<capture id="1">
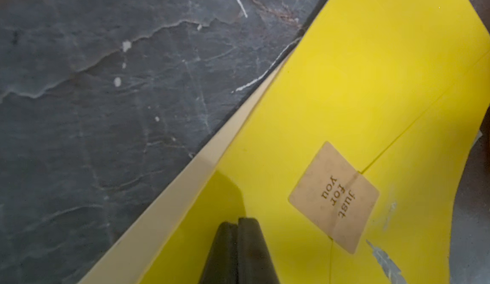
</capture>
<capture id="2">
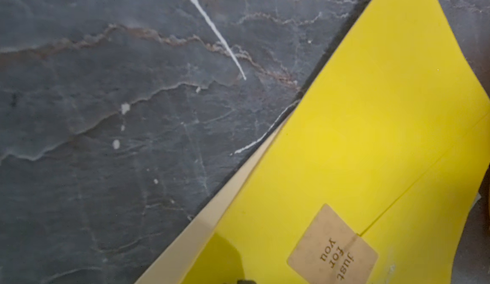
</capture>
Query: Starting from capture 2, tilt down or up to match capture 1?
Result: down
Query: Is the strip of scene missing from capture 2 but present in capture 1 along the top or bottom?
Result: bottom
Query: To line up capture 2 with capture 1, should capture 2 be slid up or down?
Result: up
